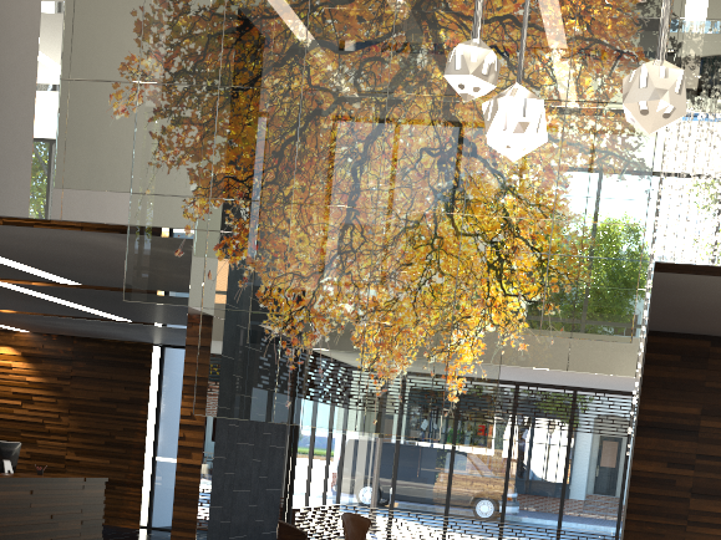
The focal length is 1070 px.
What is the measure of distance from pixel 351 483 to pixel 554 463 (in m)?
1.24

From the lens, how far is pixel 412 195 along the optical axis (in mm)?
5741

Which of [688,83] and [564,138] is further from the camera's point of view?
[688,83]

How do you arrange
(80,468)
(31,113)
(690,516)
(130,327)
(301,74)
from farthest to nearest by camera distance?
(80,468) > (130,327) > (690,516) > (31,113) > (301,74)

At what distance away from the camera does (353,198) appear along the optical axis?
5.82 meters

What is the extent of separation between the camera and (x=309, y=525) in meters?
6.52

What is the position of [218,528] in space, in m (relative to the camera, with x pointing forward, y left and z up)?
(6.66, 0.91, -1.58)

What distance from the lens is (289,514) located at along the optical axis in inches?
258

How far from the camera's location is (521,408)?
249 inches

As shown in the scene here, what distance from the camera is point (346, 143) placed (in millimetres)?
5882

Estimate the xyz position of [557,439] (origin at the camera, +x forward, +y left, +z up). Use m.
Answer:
(6.22, -1.15, -0.96)

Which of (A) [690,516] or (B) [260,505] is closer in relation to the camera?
(B) [260,505]

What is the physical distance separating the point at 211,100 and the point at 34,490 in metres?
7.07

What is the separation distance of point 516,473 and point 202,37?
287cm

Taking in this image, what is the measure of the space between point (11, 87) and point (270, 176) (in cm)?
241

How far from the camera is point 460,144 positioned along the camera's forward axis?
5.72 meters

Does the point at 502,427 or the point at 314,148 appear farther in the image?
the point at 502,427

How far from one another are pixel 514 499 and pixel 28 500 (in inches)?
282

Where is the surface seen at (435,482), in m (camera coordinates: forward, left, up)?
(6.36, -0.44, -1.24)

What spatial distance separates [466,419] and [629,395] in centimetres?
97

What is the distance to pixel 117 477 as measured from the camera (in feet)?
53.8

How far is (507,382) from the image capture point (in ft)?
20.9

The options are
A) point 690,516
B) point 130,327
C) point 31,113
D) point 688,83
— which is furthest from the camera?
point 130,327
